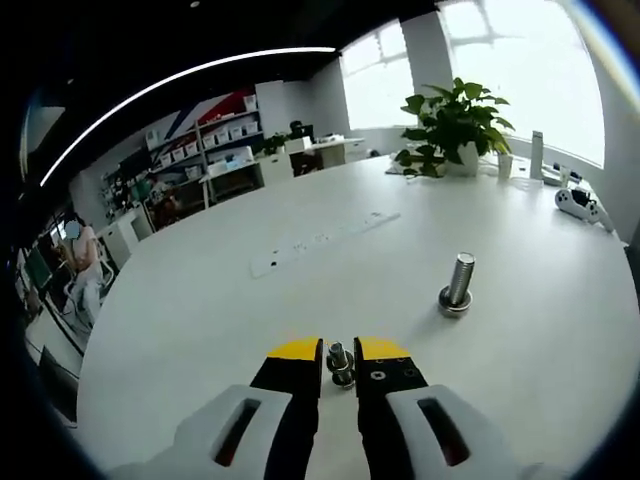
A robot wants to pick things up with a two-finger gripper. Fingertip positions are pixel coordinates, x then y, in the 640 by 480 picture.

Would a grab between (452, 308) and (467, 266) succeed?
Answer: Yes

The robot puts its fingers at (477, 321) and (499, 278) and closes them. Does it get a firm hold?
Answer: No

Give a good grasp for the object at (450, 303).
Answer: [[435, 278], [483, 290]]

